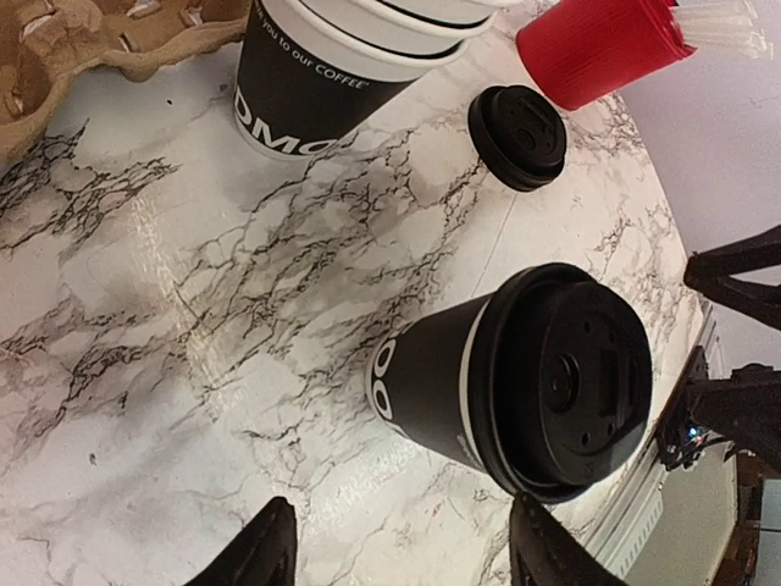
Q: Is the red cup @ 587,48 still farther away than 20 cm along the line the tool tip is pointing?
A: yes
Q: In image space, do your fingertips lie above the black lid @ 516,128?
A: No.
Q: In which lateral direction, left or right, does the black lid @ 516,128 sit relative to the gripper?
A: Pretty sure it's right.
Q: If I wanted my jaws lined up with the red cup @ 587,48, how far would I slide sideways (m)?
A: 0.168 m right, more or less.
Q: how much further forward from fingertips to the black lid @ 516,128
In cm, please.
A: Around 24.1 cm forward.
